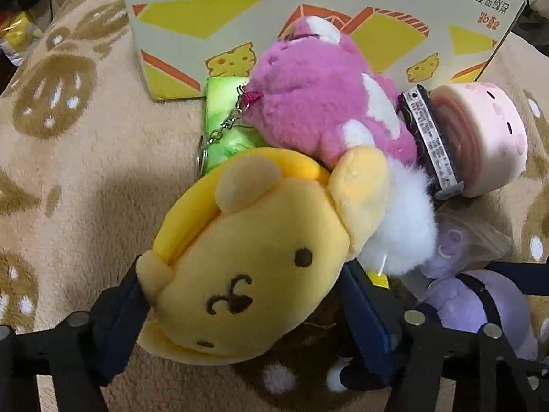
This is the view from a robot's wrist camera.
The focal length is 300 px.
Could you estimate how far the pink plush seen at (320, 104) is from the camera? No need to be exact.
9 centimeters.
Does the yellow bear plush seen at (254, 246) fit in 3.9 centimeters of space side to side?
No.
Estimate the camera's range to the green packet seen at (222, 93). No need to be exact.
14 centimeters.
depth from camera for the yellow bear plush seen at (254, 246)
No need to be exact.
8 centimeters.
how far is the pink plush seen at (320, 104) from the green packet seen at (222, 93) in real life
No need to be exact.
7 centimeters.
